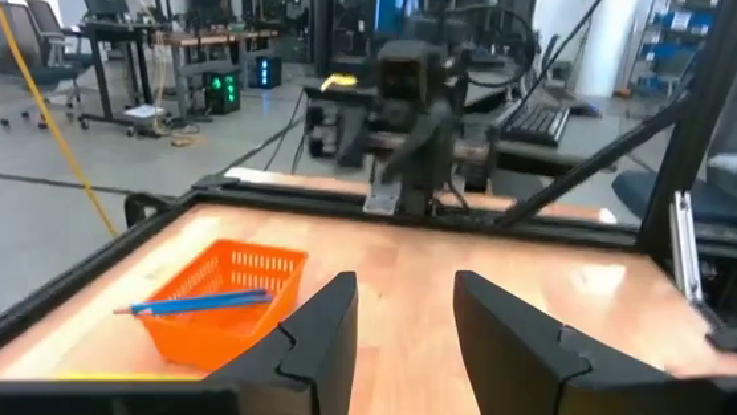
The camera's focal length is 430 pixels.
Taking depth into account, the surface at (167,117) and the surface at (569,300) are 442.4 cm apart.
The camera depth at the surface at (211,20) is 480.4 cm.
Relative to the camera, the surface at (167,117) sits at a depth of 421.7 cm.
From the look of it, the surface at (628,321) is 48.9 cm from the camera.
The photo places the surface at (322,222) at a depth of 68.3 cm.
